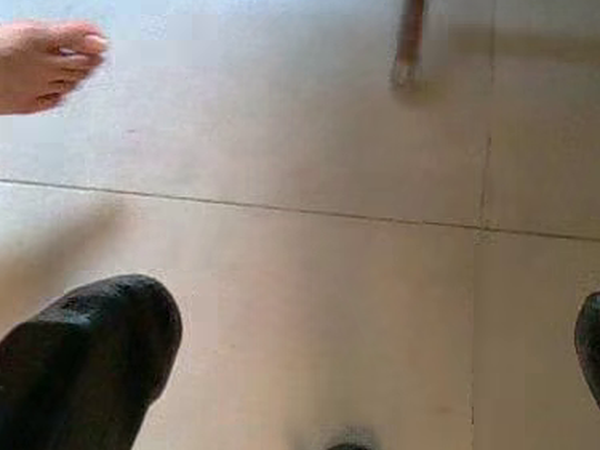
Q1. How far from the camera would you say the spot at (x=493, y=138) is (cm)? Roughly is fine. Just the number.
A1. 66

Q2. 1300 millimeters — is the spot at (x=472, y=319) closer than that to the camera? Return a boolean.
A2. True

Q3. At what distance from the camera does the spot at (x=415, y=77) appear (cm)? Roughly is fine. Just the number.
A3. 68

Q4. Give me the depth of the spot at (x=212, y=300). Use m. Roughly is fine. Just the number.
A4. 0.64

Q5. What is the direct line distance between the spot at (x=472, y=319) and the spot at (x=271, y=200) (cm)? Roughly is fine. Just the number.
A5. 23

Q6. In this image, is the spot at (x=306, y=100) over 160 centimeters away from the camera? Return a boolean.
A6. False

